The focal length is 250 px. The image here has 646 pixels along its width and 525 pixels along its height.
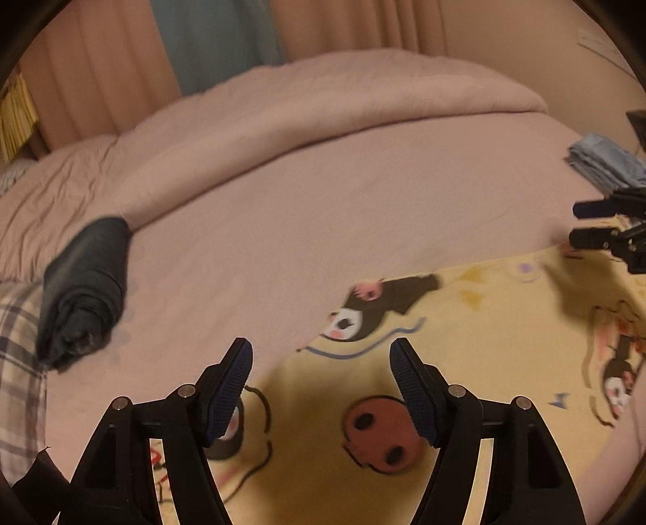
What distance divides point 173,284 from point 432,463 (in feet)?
0.917

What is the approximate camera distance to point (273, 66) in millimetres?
685

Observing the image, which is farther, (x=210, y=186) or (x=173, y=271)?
(x=210, y=186)

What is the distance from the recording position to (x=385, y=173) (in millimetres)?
268

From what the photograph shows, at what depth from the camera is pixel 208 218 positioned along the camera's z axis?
0.296 metres

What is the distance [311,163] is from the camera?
0.318 m

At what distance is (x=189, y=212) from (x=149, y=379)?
244 millimetres

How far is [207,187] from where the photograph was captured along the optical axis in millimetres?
347

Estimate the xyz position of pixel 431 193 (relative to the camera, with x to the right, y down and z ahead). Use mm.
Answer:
(114, -86, 232)

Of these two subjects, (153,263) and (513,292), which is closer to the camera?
(513,292)

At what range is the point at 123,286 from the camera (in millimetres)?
248

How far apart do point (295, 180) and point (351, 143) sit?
0.117 meters

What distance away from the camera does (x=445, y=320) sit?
0.493 feet

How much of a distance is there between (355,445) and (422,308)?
99mm

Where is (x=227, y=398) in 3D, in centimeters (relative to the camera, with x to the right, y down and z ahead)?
(-3.4, 4.4, 7.7)

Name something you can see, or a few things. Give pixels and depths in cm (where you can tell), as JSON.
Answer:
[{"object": "bunched pink duvet", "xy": [323, 117], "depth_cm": 34.4}, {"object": "rolled dark garment", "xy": [84, 291]}, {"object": "plaid pillow", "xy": [15, 363]}]

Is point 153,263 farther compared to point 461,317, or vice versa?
point 153,263

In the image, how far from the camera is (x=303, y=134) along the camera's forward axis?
35.4cm
